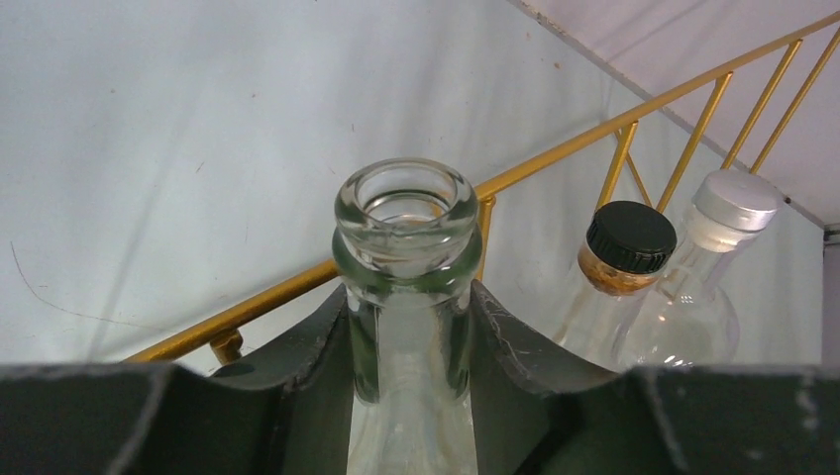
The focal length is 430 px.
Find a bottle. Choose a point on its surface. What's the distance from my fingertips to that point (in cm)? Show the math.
Where the fingertips would meet: at (415, 289), depth: about 14.9 cm
Bottle: at (406, 237), depth: about 9.7 cm
Forward = object depth - fingertip depth = 9.7 - 14.9 = -5.2 cm
Right of the fingertips: about -0.1 cm
Down from the fingertips: about -1.8 cm
Straight-line distance = sqrt(forward^2 + right^2 + down^2) = sqrt((-5.2)^2 + (-0.1)^2 + (-1.8)^2) = 5.5 cm
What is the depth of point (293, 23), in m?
0.332
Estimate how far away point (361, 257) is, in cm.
9.8
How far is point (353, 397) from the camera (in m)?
0.104
